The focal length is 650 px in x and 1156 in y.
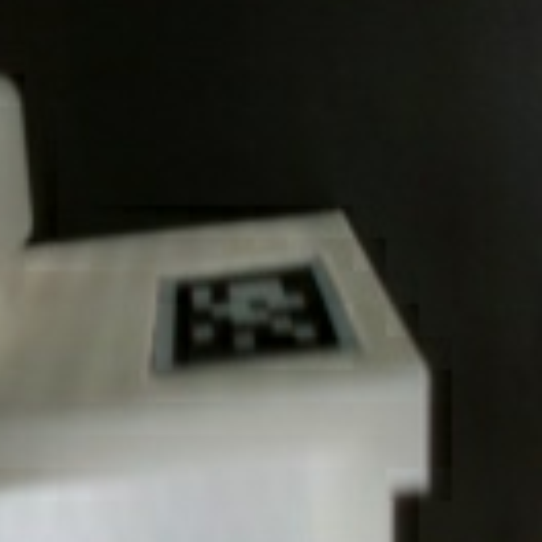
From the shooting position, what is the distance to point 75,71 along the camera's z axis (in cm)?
10.7

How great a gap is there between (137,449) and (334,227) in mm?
49

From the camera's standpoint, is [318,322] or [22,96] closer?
[318,322]

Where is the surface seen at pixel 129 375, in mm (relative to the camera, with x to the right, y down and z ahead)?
(-17, 7, 76)

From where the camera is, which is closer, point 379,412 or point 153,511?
point 379,412

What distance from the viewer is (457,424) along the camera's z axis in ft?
0.402

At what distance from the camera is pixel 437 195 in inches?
4.57

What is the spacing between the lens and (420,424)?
0.074 meters

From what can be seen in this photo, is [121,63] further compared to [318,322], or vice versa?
[121,63]

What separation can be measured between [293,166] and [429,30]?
26 millimetres

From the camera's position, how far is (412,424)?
7.4 cm

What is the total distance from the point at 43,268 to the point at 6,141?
0.020m

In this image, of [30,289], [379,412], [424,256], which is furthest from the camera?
[424,256]

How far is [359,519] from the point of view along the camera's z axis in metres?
0.076

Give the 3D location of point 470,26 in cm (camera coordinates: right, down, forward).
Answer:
(3.3, -2.3, 11.3)

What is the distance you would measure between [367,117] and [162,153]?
0.116 feet

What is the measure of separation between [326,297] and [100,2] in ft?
0.155

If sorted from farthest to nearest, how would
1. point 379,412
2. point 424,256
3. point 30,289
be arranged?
point 424,256, point 30,289, point 379,412

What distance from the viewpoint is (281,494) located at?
0.385ft

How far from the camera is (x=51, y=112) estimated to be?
10.7 cm

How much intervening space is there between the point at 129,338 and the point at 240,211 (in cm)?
3.5

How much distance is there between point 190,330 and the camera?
0.084 m

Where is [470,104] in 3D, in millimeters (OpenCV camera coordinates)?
(34, -16, 115)
